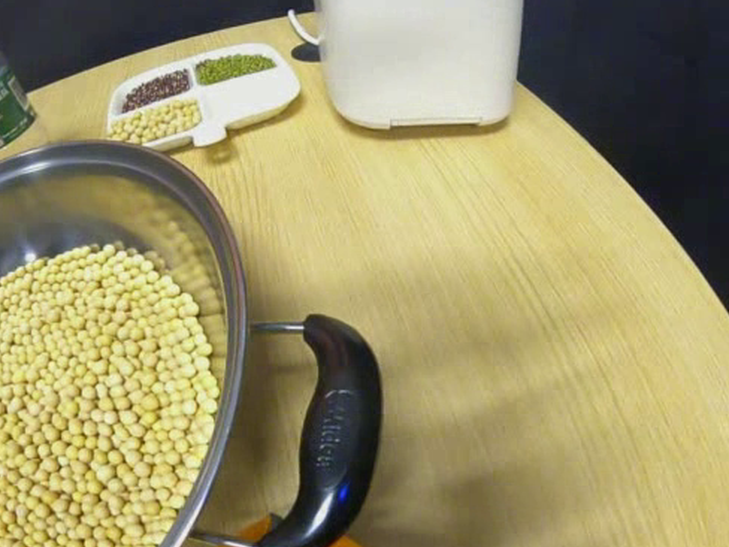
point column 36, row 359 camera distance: 0.195 m
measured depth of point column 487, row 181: 0.268 m
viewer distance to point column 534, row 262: 0.228 m
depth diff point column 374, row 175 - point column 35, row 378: 0.085 m
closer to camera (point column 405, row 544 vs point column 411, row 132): point column 405, row 544
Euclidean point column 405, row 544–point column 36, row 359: 0.192 m
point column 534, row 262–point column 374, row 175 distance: 0.103 m
